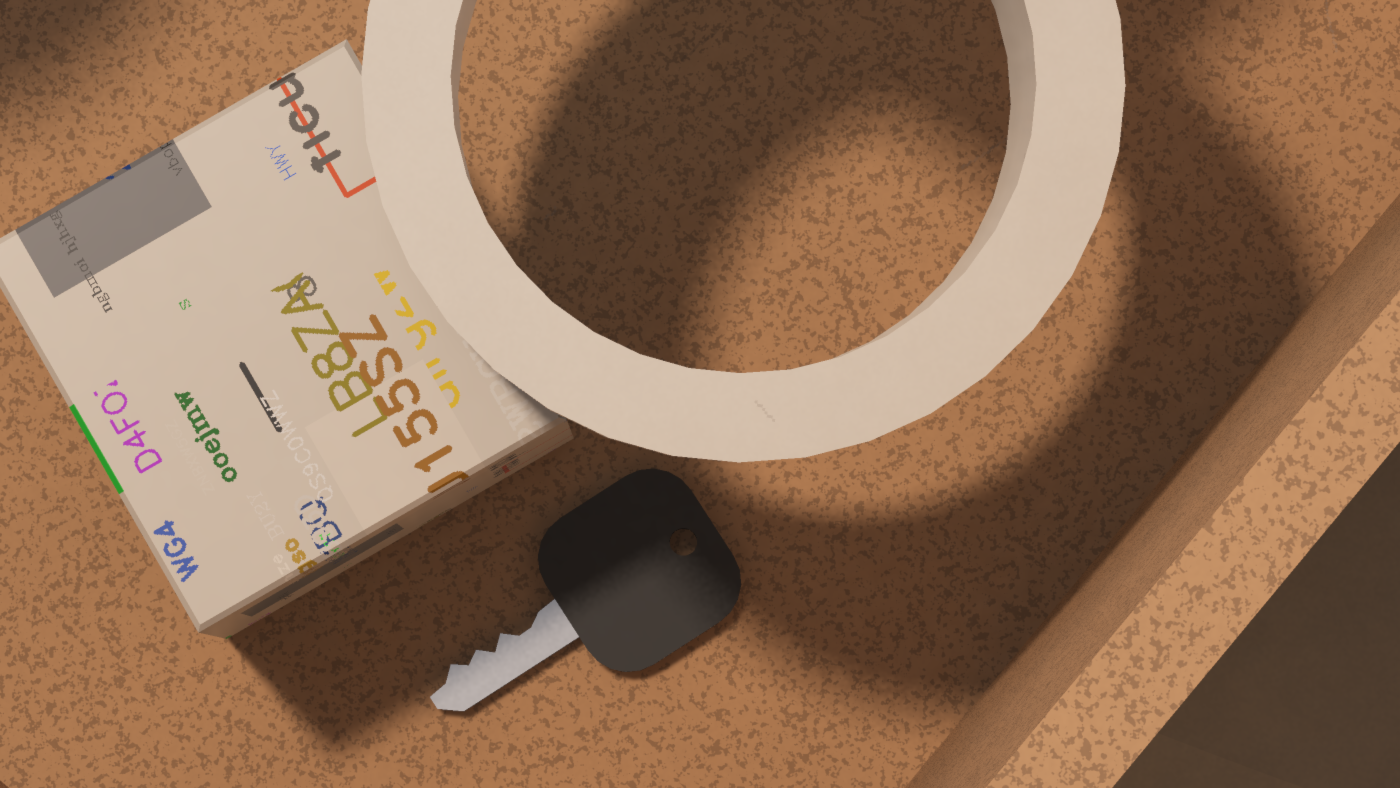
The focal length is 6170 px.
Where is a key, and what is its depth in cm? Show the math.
Pixel: (615, 586)
Edge pixels: (433, 702), (712, 523)
Size in pixels = sqrt((712 - 433)^2 + (702 - 523)^2) = 331 px
Actual size ≈ 4.8 cm
Distance from the camera = focal length * actual size / size in pixels = 6170 * 4.8 / 331 = 89.5 cm
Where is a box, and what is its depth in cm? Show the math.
Pixel: (263, 352)
Edge pixels: (162, 145), (391, 542)
Size in pixels = sqrt((391 - 162)^2 + (542 - 145)^2) = 458 px
Actual size ≈ 6.6 cm
Distance from the camera = focal length * actual size / size in pixels = 6170 * 6.6 / 458 = 88.9 cm
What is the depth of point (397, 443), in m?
0.847
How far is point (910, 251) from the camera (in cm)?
90.2
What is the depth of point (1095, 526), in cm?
90.0
